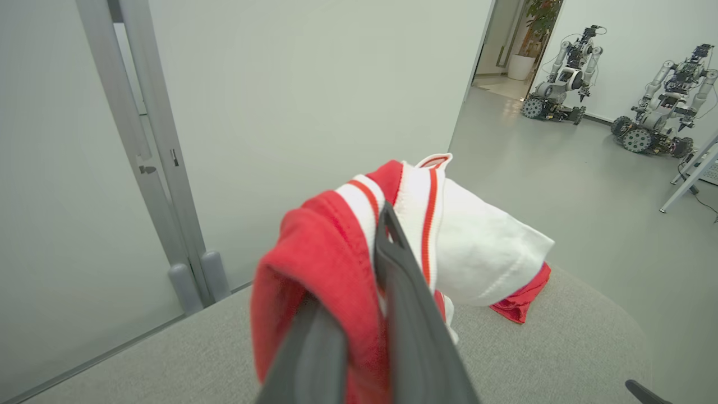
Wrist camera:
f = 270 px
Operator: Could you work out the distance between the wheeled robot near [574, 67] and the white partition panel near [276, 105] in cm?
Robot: Estimated: 347.3 cm.
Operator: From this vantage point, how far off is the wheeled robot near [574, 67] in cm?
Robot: Its depth is about 278.5 cm.
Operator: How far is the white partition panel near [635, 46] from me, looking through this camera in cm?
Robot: Somewhere near 247.1 cm.
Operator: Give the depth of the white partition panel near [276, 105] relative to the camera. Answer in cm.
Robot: 56.7 cm, roughly.
